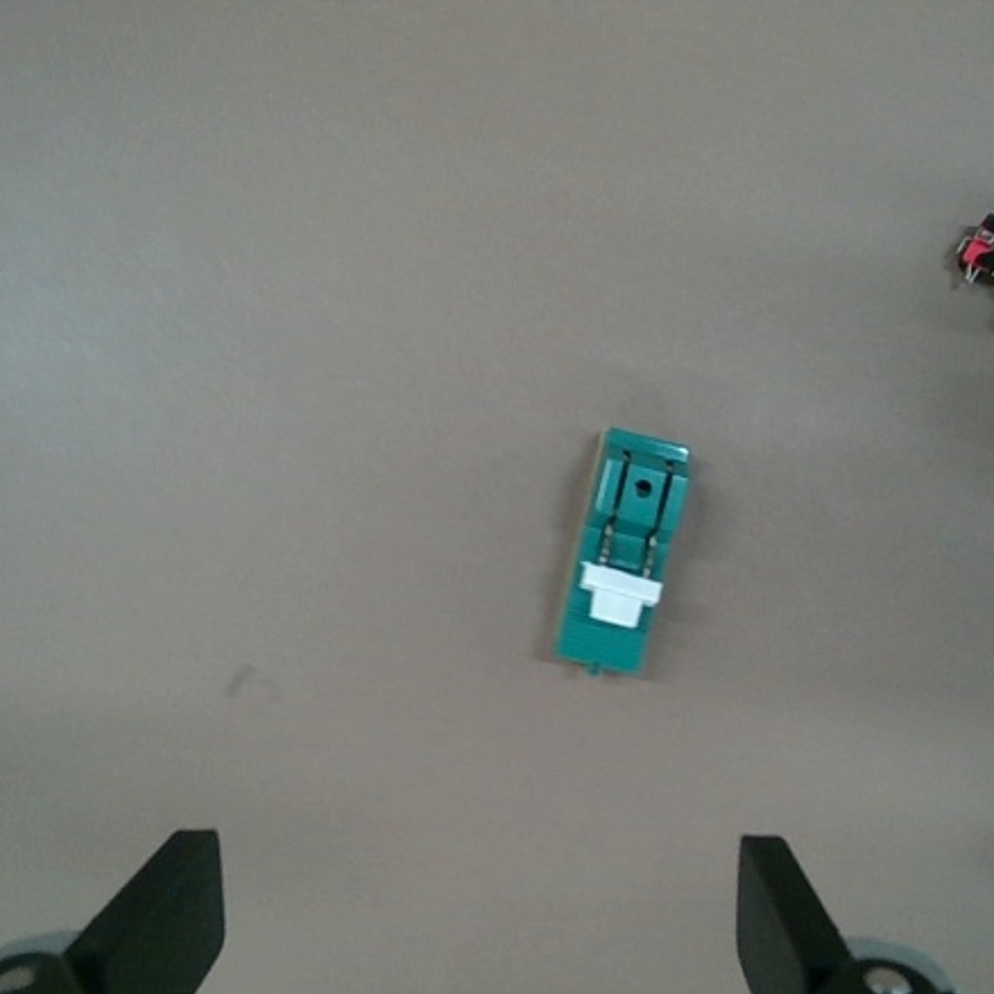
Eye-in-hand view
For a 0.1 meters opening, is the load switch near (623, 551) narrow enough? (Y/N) Y.
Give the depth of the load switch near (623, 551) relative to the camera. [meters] Around 0.431 meters.
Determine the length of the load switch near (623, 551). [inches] Around 4.7 inches.
